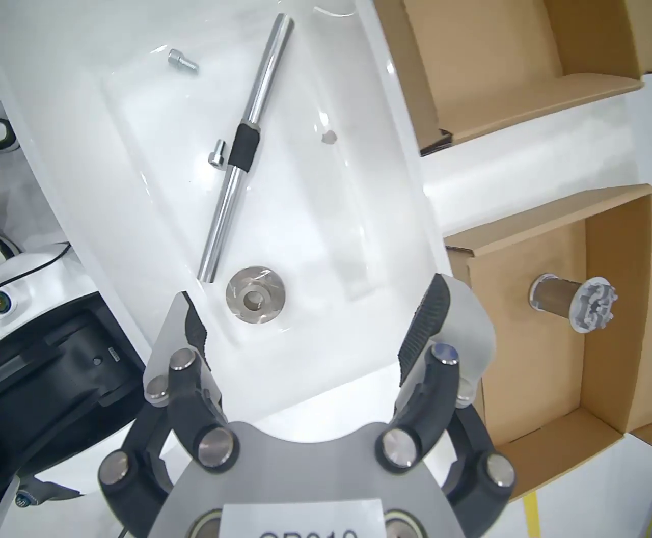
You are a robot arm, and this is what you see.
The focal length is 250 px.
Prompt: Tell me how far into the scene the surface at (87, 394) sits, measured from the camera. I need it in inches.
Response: 20.9 inches

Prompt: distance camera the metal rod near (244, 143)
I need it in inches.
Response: 7.7 inches

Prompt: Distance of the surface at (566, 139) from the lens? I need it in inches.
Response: 10.1 inches

